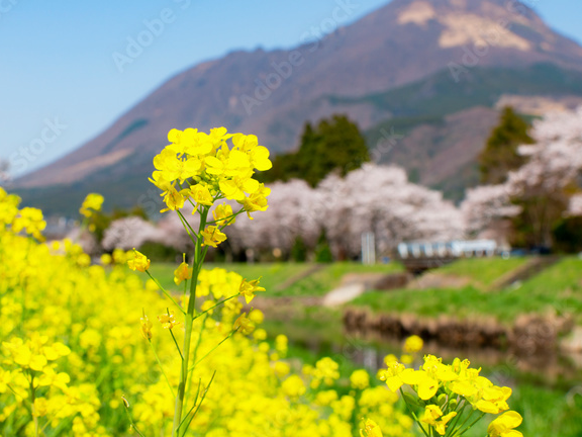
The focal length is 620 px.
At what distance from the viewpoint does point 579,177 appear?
34.1m

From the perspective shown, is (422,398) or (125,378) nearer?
(422,398)

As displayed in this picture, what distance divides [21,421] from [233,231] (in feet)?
145

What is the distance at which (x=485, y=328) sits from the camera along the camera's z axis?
15.0 metres

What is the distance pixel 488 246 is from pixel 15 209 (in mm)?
43714

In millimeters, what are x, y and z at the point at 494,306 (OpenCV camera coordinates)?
(4887, 2117, 15698)

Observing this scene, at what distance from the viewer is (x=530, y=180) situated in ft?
115

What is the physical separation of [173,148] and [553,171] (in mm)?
34421

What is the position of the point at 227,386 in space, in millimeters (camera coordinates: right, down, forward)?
(-295, 780, 2883)

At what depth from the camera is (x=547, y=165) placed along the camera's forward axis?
33615 mm

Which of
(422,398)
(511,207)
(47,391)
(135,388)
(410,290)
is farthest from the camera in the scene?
(511,207)

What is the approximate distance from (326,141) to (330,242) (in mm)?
7858

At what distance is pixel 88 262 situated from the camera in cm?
412

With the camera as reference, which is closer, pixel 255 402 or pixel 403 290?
pixel 255 402

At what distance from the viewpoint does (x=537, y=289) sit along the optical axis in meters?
20.8

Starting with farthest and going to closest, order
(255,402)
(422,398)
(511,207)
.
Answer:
1. (511,207)
2. (255,402)
3. (422,398)

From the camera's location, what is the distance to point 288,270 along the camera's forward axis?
33378 millimetres

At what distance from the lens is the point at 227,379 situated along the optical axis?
117 inches

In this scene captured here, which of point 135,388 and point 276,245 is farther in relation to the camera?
point 276,245

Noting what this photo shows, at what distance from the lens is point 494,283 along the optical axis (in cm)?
2333

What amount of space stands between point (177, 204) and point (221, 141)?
155 mm

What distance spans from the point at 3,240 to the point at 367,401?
204 cm

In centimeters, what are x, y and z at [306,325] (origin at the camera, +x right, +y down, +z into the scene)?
(47, 337, 1988)
